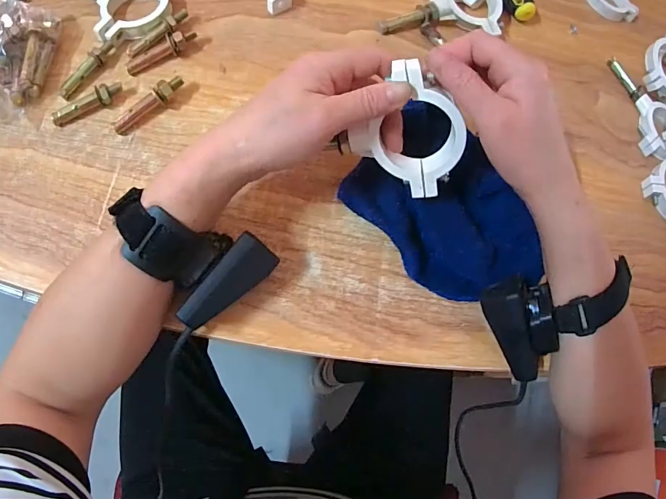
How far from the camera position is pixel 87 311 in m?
0.230

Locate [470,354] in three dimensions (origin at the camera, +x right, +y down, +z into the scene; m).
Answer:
(0.097, 0.076, 0.301)

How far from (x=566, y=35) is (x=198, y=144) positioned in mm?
408

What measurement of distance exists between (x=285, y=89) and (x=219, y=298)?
0.429 feet

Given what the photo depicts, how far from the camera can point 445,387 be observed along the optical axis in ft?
1.938

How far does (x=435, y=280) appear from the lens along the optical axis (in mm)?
309

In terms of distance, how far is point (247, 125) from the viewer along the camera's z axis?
0.225 m

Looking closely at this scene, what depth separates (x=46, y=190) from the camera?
29.9 centimetres

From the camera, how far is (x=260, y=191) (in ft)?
1.039

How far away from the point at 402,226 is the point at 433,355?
0.304 feet

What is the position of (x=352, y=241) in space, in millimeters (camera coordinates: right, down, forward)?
(13, -5, 315)

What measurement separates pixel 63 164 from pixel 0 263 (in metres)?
0.098

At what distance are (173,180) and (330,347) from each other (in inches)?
5.83

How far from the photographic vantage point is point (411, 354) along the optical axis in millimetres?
300

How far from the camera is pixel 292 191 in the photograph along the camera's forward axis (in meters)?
0.319

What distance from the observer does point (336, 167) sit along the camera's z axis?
326mm

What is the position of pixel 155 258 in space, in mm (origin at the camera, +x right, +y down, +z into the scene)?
(-99, 7, 238)
